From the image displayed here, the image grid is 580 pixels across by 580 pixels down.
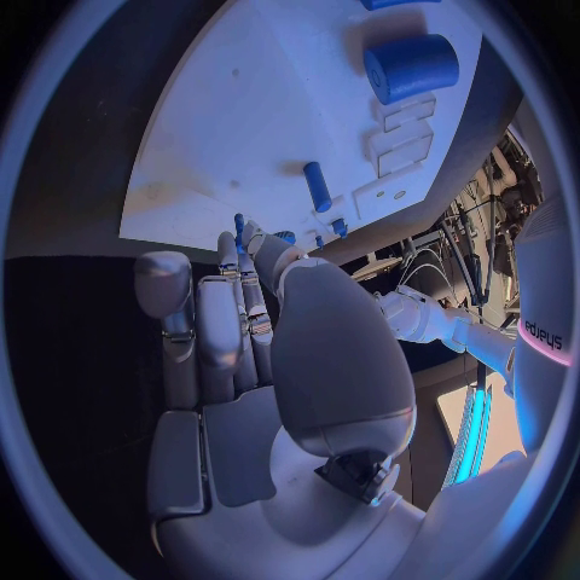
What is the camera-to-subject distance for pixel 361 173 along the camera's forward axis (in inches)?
6.91

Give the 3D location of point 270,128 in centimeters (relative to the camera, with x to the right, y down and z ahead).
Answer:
(-1.2, -9.8, 10.0)

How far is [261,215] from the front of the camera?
0.210 metres

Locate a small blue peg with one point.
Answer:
(241, 227)

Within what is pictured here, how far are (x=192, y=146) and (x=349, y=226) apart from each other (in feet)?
1.032

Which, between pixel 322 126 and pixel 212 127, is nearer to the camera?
pixel 212 127

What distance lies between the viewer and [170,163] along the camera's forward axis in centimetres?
9.3

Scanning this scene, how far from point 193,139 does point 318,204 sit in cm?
10.6

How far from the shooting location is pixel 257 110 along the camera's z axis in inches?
3.32

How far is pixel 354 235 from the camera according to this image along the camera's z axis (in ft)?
1.338

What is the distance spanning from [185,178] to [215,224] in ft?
0.269

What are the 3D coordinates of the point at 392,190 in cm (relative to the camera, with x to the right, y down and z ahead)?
(16.9, -12.7, 20.8)

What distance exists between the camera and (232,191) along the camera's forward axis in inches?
5.89

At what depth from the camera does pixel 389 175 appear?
7.05 inches

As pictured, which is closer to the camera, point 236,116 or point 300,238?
point 236,116

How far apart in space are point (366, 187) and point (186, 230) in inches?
9.84

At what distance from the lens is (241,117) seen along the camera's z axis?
0.280ft

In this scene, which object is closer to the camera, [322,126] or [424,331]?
[322,126]
